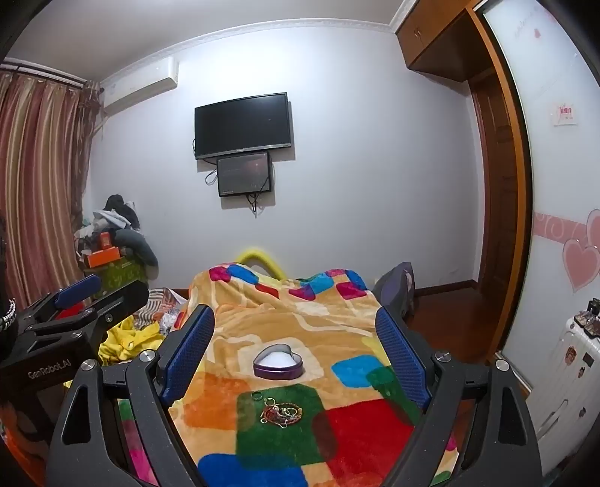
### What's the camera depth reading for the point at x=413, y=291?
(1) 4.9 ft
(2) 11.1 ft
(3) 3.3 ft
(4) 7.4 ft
1

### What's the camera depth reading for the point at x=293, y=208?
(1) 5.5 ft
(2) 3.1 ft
1

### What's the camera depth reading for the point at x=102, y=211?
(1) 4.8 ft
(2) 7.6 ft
1

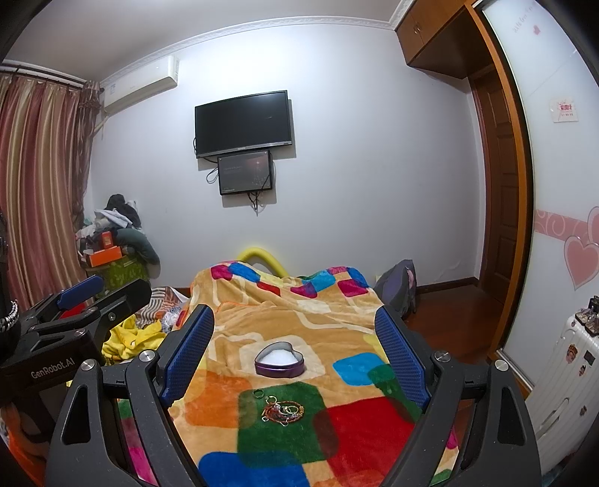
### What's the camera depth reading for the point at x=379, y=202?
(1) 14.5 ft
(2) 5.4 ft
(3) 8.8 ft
2

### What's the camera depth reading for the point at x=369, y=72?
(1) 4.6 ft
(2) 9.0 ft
1

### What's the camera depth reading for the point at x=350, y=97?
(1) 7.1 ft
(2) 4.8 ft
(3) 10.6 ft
2

